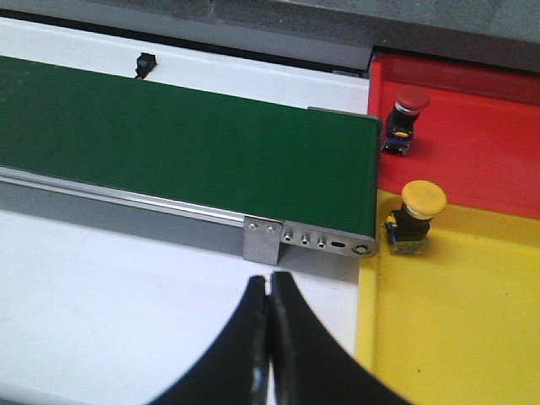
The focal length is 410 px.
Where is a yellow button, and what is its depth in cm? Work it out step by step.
Position in the image: (424, 198)
Endpoints: (416, 181), (433, 215)
Size in pixels = √((433 - 416)² + (215 - 181)²) = 38 px
True size ≈ 3.4 cm
Depth = focal length × true size / size in pixels = 410 × 3.4 / 38 = 36.7 cm
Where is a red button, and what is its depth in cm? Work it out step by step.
Position in the image: (411, 97)
Endpoints: (396, 97), (429, 97)
Size in pixels = 429 - 396 = 33 px
True size ≈ 3.5 cm
Depth = focal length × true size / size in pixels = 410 × 3.5 / 33 = 43.5 cm
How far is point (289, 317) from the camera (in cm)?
8.8
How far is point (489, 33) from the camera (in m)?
0.508
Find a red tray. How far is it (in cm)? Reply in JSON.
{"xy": [475, 145], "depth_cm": 51.7}
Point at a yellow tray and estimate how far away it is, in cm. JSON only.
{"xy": [449, 333], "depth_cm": 36.1}
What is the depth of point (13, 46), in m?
0.599
